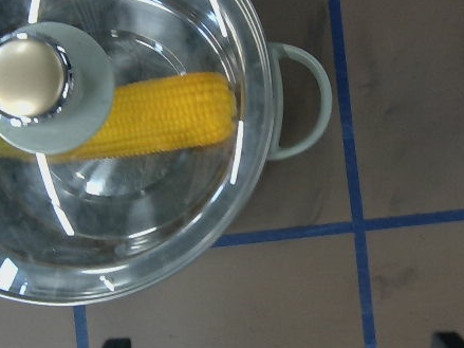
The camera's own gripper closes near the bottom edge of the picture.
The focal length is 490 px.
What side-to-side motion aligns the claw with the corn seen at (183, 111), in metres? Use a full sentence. The off-center distance of the corn seen at (183, 111) from the gripper centerline is 0.052 m to the left.
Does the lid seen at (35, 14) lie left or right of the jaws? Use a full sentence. With respect to the fingers, the lid seen at (35, 14) is located on the left.
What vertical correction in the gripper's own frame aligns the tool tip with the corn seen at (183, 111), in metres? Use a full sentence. For the arm to point straight at the corn seen at (183, 111), its up/down shift in the gripper's own frame is 0.079 m up.
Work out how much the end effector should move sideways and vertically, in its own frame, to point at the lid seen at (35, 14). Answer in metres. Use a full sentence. To center the lid seen at (35, 14) on the tool axis, the gripper moves 0.161 m to the left and 0.149 m up.
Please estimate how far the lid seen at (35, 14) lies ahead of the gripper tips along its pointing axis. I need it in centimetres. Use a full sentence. Along the tool axis, the lid seen at (35, 14) sits beyond the tool tip by 20.7 cm.
